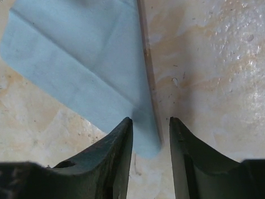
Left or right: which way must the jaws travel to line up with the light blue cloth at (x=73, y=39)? Left.
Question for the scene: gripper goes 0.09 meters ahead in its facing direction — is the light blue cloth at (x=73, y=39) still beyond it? No.
